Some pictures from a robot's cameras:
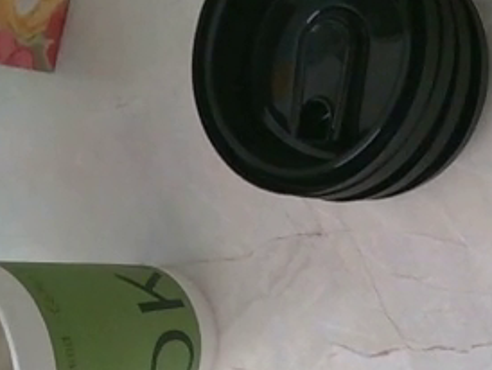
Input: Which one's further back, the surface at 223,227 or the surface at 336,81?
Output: surface at 223,227
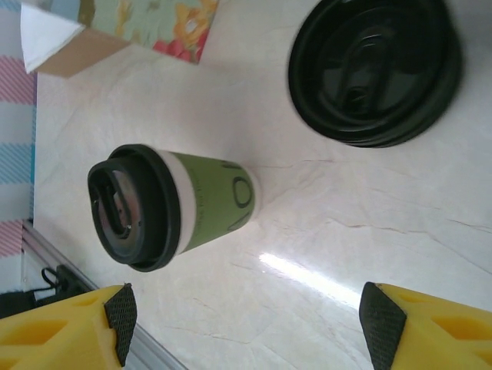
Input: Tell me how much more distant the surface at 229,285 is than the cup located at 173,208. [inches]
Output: 5.0
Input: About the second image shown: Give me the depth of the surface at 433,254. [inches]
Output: 7.9
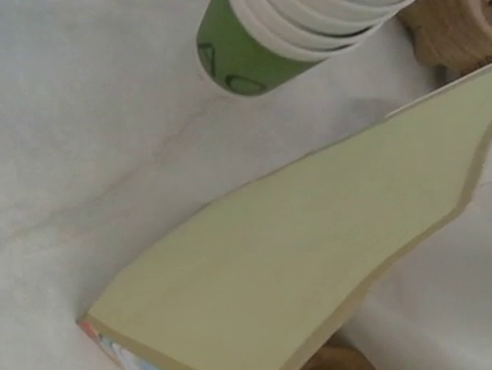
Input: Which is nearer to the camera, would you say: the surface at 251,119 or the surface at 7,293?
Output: surface at 7,293
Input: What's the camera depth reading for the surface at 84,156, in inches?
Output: 13.1
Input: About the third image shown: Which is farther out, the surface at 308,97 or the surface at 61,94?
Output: surface at 308,97
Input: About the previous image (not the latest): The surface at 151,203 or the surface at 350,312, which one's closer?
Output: surface at 151,203
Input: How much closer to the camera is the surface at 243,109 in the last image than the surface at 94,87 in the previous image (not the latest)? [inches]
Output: 3.1
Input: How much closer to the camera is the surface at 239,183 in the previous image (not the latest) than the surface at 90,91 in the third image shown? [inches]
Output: 3.5
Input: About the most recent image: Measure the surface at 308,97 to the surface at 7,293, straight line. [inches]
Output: 9.6
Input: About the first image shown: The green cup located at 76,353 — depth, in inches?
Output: 9.9
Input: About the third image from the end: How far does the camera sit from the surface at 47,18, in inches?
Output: 14.7
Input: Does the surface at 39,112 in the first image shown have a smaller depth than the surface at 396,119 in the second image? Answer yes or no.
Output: No
